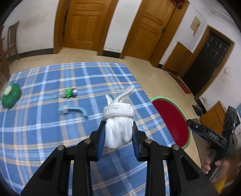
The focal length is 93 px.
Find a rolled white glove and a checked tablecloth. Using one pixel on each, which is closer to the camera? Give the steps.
Rolled white glove: at (119, 120), depth ≈ 10.3 cm
Checked tablecloth: at (45, 135), depth ≈ 14.0 cm
Compare the depths: 10.3 < 14.0
Closer to the camera: rolled white glove
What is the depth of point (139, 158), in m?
0.06
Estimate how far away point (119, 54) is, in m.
1.69
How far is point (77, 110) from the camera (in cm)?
20.1
